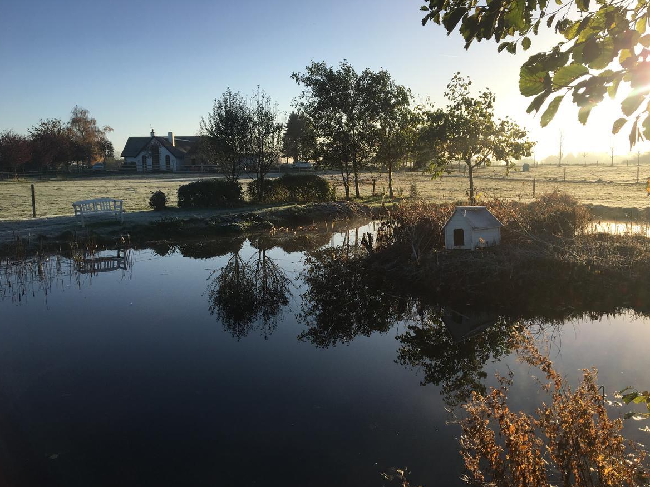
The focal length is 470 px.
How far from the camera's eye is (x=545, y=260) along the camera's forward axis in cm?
1056

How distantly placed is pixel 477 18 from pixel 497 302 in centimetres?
775

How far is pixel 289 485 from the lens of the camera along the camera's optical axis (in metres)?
4.28

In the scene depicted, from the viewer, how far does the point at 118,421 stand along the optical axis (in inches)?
211

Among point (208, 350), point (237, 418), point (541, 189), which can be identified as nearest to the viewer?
point (237, 418)

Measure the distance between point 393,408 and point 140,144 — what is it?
272 ft

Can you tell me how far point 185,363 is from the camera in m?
7.01

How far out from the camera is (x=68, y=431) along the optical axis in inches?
203

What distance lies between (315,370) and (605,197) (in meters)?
29.2

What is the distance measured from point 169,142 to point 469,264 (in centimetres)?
6802

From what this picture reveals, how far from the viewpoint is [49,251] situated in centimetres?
1530

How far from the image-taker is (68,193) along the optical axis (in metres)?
34.6

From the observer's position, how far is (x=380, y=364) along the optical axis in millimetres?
6997

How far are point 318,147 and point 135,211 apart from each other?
12443 millimetres

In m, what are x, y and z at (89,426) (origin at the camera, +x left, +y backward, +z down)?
(2.62, -5.25, 2.04)

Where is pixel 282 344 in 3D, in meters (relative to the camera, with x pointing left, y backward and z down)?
(0.70, -7.89, 1.69)

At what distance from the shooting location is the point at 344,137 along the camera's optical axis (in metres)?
30.4

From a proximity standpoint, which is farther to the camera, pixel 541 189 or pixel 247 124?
pixel 541 189

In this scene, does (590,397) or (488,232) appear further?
(488,232)

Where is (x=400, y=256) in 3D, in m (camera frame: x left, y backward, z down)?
(-2.02, -12.52, 0.33)

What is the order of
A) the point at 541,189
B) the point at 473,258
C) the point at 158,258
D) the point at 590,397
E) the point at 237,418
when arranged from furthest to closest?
the point at 541,189 → the point at 158,258 → the point at 473,258 → the point at 237,418 → the point at 590,397

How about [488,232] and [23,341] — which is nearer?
[23,341]

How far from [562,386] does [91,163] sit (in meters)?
82.4
